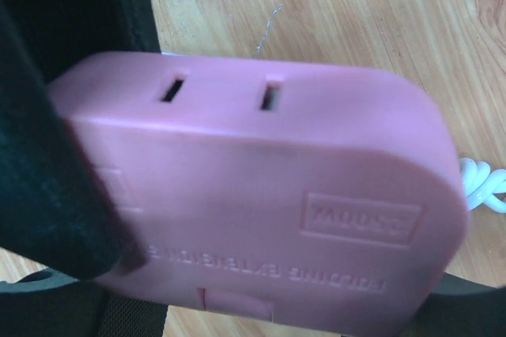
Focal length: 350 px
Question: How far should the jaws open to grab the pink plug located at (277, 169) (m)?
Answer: Somewhere near 0.044 m.

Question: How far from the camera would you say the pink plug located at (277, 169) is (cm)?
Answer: About 3.9 cm from the camera.

